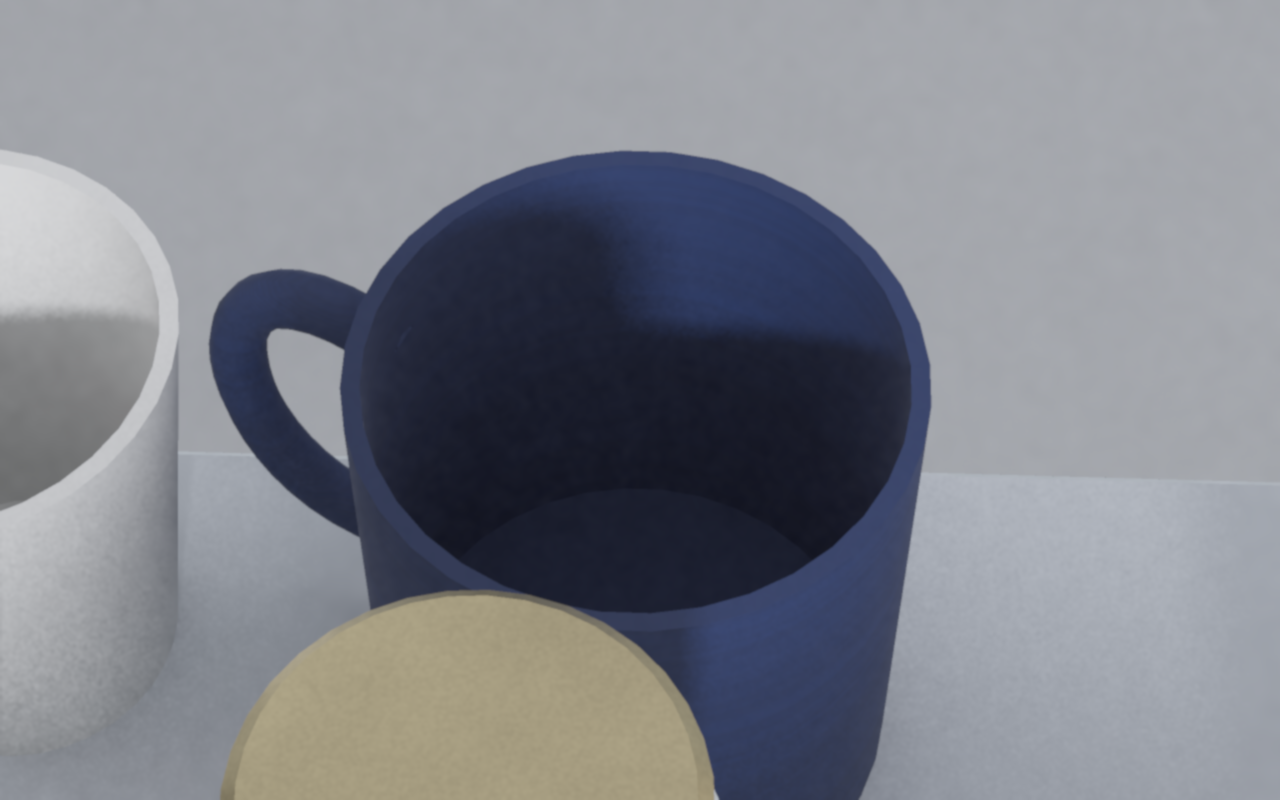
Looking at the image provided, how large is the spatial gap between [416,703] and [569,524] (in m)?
0.19

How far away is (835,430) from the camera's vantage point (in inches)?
18.70

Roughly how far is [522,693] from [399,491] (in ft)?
0.47

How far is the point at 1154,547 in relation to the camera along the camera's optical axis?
520mm

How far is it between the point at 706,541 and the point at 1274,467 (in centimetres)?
89.3

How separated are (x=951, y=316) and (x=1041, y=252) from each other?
0.07 meters

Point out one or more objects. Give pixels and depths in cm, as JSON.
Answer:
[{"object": "mug", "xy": [631, 435], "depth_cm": 50.8}]

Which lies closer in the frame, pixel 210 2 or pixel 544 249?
pixel 544 249

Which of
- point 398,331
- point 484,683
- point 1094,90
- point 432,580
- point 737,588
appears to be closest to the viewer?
point 484,683

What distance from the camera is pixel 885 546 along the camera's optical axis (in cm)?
41.4

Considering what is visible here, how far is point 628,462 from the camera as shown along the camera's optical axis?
515mm

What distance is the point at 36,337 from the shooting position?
488 millimetres

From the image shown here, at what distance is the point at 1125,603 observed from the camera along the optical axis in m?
0.51

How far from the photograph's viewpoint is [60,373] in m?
0.49

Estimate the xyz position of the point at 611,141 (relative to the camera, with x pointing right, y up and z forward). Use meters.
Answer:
(-0.015, 0.138, 1.477)

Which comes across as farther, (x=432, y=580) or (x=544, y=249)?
(x=544, y=249)

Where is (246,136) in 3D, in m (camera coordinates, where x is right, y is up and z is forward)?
(-0.211, 0.141, 1.478)

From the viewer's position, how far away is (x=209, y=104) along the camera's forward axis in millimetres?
1491
